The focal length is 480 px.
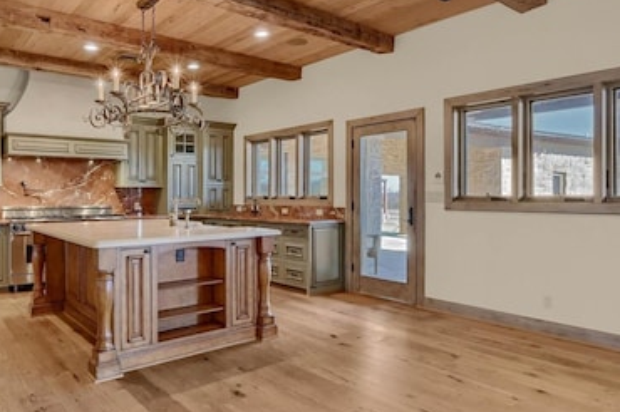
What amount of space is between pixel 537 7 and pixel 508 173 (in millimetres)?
1410

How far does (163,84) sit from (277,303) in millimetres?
2673

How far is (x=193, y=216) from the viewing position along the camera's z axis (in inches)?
288

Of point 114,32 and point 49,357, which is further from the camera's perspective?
point 114,32

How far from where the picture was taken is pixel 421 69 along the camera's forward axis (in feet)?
16.9

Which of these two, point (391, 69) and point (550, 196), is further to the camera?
point (391, 69)

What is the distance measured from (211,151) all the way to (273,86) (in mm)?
1448

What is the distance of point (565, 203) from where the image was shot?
426 cm

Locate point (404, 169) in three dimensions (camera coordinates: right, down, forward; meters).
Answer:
(0.98, -0.39, 5.39)

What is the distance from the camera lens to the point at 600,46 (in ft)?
13.2

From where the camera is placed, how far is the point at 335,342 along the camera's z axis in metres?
3.88

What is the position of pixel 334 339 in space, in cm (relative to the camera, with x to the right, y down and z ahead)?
(17, 108, 397)

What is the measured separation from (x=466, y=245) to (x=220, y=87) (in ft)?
14.4

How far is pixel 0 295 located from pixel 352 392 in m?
4.31

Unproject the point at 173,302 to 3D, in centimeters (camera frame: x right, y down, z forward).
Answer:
(-109, 76, 365)

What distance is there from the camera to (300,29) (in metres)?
4.43

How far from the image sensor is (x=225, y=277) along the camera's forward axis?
12.2 ft

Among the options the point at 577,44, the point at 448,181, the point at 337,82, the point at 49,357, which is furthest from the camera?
the point at 337,82

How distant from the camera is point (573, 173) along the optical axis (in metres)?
4.30

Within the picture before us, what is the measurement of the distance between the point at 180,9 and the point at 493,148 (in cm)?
320

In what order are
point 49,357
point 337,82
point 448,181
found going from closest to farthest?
point 49,357, point 448,181, point 337,82

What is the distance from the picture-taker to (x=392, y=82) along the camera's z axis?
17.8 ft

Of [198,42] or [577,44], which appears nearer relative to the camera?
[577,44]
